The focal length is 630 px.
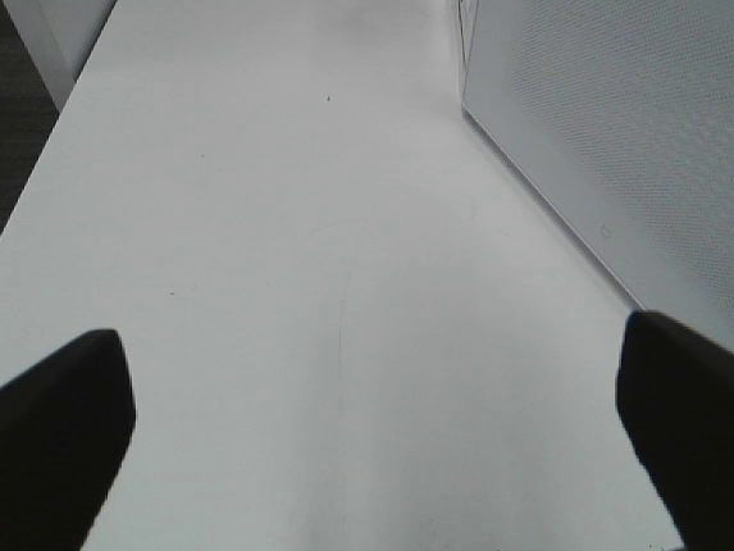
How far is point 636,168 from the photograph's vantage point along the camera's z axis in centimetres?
36.7

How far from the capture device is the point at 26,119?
63.21 inches

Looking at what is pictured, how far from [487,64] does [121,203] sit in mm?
299

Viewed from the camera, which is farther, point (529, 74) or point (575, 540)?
point (529, 74)

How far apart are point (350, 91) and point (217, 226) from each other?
0.610 feet

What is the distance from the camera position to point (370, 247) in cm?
46.5

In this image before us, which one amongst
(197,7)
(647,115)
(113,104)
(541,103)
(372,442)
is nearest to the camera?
(647,115)

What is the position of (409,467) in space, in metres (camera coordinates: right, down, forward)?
(0.025, 0.111, 0.372)

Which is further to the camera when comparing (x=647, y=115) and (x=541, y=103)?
(x=541, y=103)

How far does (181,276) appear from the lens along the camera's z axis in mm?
450

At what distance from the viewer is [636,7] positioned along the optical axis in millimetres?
322

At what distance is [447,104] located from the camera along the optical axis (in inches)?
21.96

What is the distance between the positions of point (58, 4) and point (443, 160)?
365 mm

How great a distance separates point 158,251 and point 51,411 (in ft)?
1.257

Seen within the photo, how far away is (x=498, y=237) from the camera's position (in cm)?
47.0

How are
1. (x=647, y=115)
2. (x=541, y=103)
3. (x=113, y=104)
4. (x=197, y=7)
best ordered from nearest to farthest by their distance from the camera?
(x=647, y=115)
(x=541, y=103)
(x=113, y=104)
(x=197, y=7)

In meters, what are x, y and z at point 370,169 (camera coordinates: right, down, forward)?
(0.003, -0.086, 0.511)

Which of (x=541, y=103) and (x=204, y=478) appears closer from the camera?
(x=204, y=478)

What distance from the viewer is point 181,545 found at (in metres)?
0.349

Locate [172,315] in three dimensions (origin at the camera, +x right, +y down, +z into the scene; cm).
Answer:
(-13.1, 2.7, 43.2)

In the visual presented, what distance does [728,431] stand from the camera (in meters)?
0.091

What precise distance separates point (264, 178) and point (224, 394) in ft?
0.607

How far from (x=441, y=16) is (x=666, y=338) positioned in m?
0.599
